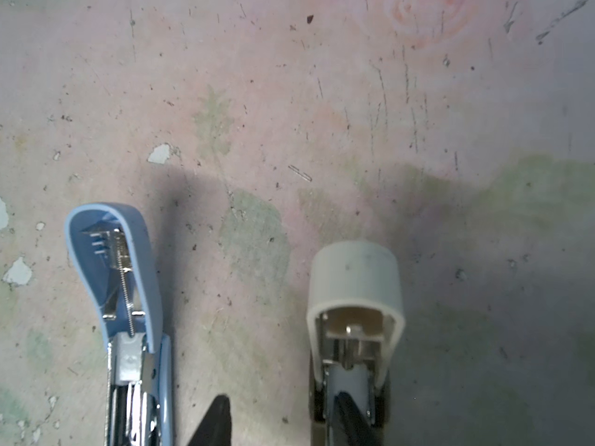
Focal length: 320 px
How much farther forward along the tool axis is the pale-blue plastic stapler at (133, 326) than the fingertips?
The pale-blue plastic stapler at (133, 326): 0.041 m.

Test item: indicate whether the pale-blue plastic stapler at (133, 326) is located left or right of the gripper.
Left, no doubt.

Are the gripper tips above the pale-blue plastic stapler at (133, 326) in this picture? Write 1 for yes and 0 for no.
0.

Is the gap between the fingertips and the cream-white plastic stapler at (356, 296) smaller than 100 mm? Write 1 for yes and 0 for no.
1

